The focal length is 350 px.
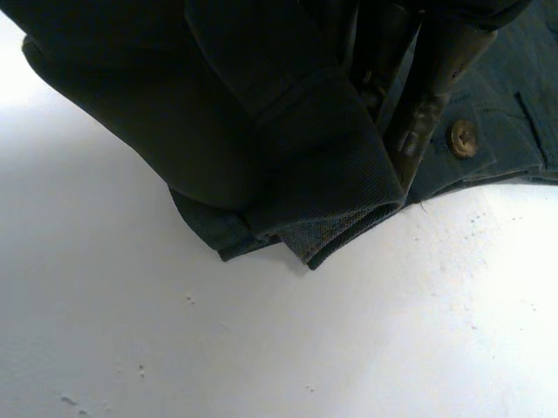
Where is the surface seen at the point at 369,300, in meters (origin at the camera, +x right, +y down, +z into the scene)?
(0.040, 0.040, 0.145)

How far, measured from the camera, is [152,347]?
0.384 ft

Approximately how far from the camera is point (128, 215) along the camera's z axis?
124mm

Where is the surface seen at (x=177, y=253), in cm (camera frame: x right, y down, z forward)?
(-3.6, 1.8, 12.6)

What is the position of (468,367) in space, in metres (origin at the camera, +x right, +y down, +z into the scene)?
(0.087, 0.073, 0.153)

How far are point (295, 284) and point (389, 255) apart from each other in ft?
0.16

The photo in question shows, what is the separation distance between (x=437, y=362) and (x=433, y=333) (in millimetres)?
12

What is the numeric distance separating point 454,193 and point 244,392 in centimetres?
13.6

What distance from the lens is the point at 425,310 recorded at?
0.15 meters

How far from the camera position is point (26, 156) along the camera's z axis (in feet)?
0.39

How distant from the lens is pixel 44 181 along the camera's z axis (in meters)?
0.12

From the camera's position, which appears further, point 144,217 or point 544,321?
point 544,321

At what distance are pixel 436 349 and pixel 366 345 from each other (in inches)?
1.41

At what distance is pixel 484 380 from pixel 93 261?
0.566 feet

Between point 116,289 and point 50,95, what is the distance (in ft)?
0.25

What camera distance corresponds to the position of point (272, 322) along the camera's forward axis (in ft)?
0.43

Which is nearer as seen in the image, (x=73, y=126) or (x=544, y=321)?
(x=73, y=126)

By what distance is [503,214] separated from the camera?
186 mm

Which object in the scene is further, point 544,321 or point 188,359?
point 544,321

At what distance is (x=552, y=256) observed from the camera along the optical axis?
196 mm

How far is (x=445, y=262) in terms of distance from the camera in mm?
165
